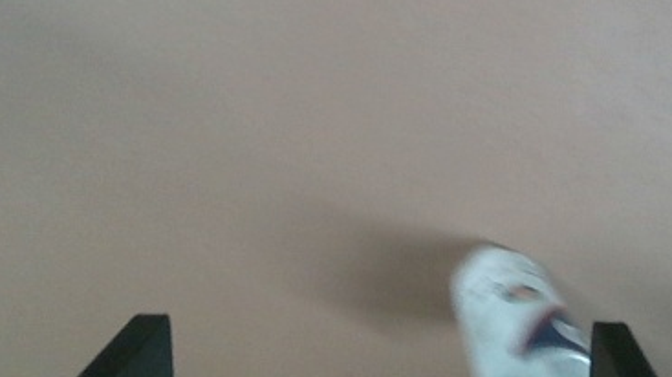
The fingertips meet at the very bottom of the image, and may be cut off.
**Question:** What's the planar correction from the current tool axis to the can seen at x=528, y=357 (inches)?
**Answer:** right: 2.7 in, down: 4.6 in

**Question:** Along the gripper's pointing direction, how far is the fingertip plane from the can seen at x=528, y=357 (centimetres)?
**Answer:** 24.5 cm

